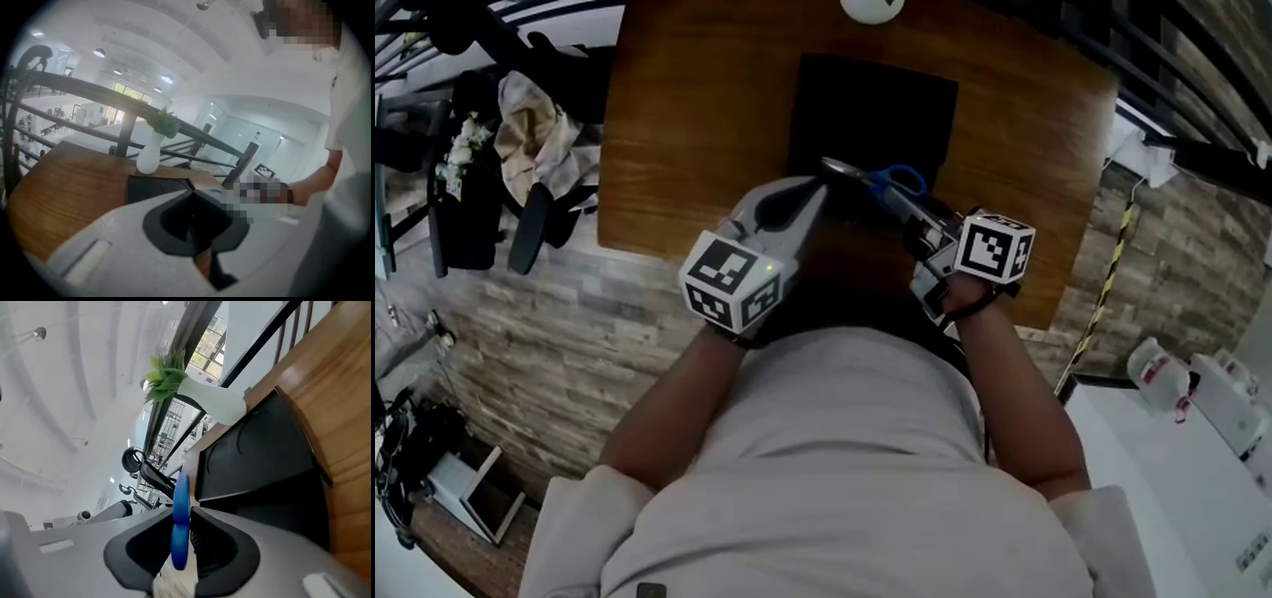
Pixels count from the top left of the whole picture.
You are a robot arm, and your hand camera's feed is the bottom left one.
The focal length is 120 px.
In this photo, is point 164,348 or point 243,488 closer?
point 243,488

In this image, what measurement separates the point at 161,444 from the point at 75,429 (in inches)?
163.55

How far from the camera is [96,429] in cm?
403.1

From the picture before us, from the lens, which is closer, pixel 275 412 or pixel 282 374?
pixel 275 412

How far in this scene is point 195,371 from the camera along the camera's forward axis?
644.4 cm

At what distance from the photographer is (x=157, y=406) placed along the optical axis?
1.827ft

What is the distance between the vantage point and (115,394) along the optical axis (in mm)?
4445

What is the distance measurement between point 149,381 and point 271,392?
0.291 meters

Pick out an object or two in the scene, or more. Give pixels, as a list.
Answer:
- blue handle (180, 508)

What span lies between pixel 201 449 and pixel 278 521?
456 mm

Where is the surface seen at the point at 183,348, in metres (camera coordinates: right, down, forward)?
(-0.005, -0.321, 0.314)

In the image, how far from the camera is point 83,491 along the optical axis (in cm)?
340.2

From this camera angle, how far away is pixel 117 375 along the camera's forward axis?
381.6 centimetres

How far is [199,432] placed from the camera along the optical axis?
20.929 ft

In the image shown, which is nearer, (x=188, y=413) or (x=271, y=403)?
(x=271, y=403)

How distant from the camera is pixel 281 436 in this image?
0.130 m

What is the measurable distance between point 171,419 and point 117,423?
280.4 centimetres

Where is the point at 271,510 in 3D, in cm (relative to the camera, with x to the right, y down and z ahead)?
(11.2, 8.0, 12.6)
